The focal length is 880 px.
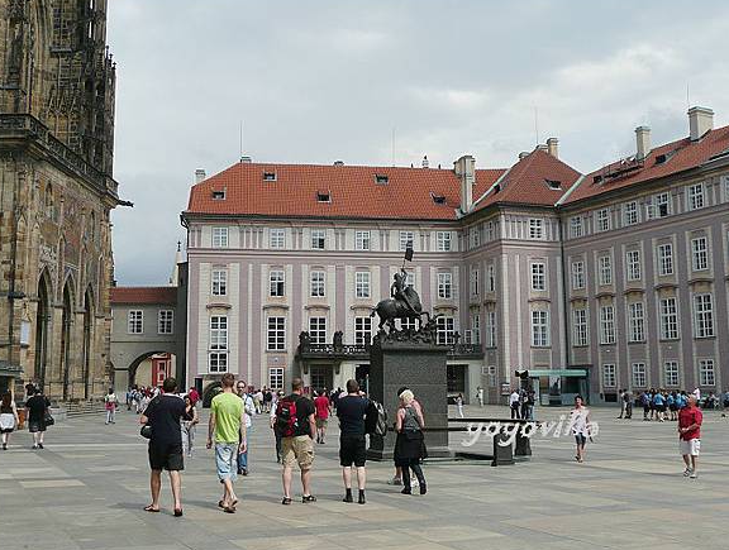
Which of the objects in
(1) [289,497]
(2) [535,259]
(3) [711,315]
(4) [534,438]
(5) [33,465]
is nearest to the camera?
(1) [289,497]

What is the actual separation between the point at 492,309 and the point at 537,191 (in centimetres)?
934

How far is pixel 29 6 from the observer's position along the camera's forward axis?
140 feet

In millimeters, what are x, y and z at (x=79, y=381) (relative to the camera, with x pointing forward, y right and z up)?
(48852, -15902, -5923)

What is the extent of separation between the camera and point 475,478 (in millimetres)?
15690

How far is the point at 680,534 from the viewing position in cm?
984

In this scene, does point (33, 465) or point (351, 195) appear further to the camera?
point (351, 195)

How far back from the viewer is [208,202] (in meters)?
66.5

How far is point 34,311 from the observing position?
134ft

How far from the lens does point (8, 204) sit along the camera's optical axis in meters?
40.3

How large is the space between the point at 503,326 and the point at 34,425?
43864 mm

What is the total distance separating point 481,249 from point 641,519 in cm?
5533

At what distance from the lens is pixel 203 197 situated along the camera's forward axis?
66.8 m

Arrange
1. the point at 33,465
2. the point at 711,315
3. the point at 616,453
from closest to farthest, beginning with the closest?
1. the point at 33,465
2. the point at 616,453
3. the point at 711,315

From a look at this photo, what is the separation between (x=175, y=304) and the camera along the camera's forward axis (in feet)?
238

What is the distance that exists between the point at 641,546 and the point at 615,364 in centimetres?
5119

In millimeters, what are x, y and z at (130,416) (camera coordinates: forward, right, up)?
(47232, -12578, -7635)

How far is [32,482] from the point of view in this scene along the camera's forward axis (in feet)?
49.2

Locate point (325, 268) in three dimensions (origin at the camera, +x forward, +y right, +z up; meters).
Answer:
(67.06, -2.95, 0.48)

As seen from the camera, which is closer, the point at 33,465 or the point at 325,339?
the point at 33,465

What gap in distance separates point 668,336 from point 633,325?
10.7 feet

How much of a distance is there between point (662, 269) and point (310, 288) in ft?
83.9

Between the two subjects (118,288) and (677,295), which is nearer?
(677,295)
